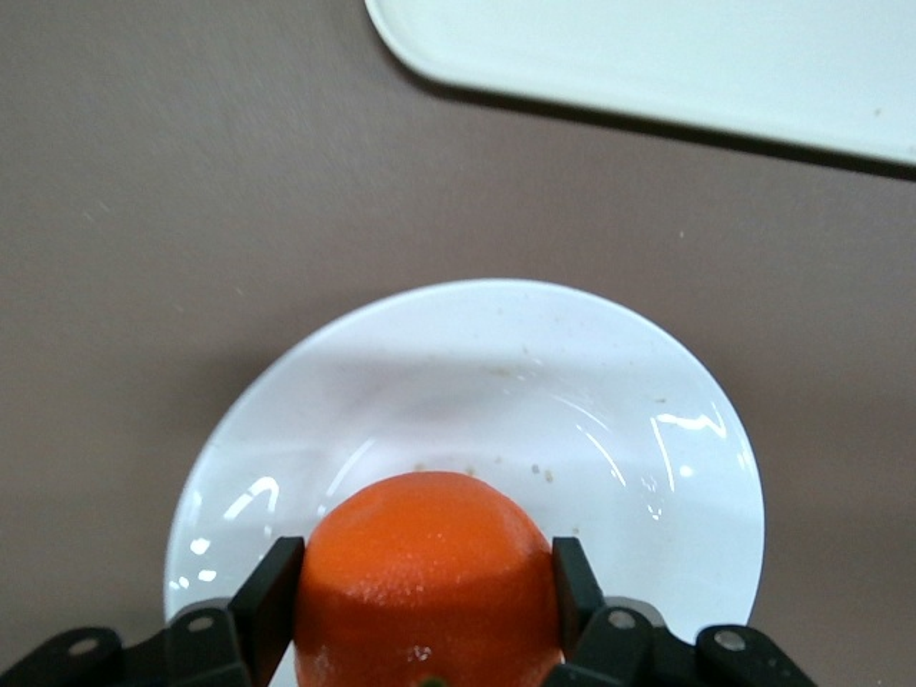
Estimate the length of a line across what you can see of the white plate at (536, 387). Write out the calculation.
Actual span ≈ 21.0 cm
Opposite edges: (208, 442), (755, 467)
Span in pixels = √((755 - 208)² + (467 - 442)²) = 548 px
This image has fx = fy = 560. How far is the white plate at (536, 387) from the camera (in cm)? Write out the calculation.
Depth = focal length · actual span / span in pixels = 560 · 21.0 / 548 = 21.5 cm
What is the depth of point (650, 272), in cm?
23.1
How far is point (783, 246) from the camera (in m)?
0.239
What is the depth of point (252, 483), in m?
0.198
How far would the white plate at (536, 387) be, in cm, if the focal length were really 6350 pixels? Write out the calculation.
Depth = focal length · actual span / span in pixels = 6350 · 21.0 / 548 = 243.3 cm
